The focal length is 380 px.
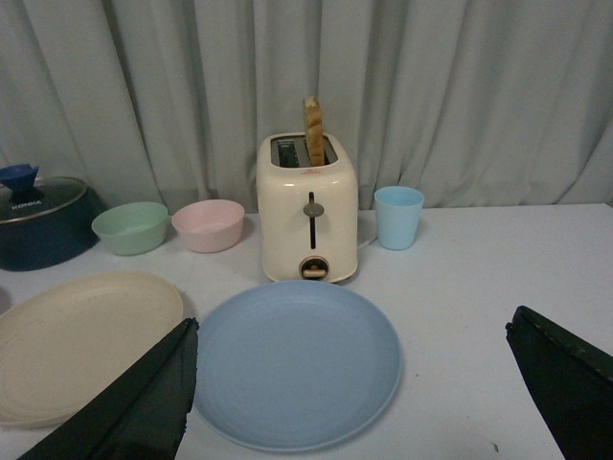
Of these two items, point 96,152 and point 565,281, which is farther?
point 96,152

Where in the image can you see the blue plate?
(295,363)

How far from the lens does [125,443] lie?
0.068 m

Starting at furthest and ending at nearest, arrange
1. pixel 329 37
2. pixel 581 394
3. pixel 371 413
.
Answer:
1. pixel 329 37
2. pixel 371 413
3. pixel 581 394

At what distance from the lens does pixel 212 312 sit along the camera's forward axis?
0.458 m

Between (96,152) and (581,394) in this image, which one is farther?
(96,152)

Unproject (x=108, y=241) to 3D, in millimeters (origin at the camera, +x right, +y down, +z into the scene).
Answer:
(-308, 10, 590)

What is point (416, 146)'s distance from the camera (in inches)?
25.26

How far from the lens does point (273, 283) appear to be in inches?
19.97

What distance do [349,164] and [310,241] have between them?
11.3 centimetres

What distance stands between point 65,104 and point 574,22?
0.765 m

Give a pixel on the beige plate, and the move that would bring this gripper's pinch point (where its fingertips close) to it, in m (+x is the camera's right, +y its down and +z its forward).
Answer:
[82, 341], offset (-0.274, 0.105, 0.349)

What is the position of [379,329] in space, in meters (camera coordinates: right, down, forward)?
(0.085, 0.110, 0.443)

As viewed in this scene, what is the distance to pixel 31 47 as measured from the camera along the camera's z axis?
0.548 metres

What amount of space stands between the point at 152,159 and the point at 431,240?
19.35 inches

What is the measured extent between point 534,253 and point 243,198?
495mm

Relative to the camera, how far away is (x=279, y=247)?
1.628ft

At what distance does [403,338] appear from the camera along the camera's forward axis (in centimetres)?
45.2

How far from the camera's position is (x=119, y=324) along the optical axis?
47.3 cm
